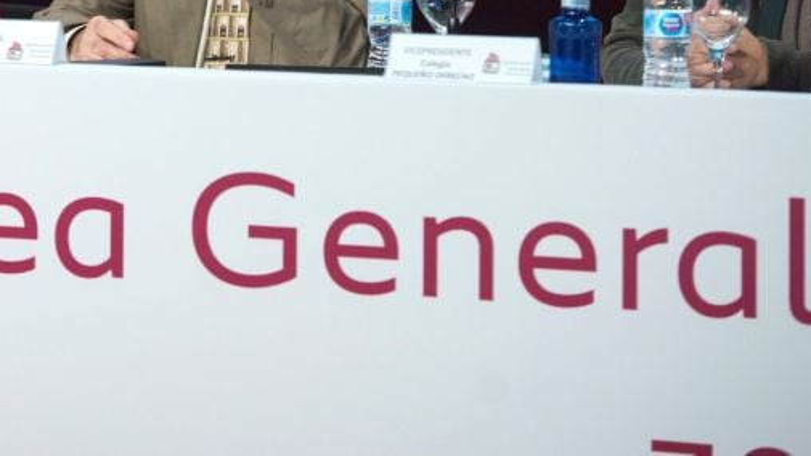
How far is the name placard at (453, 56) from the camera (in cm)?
385.3
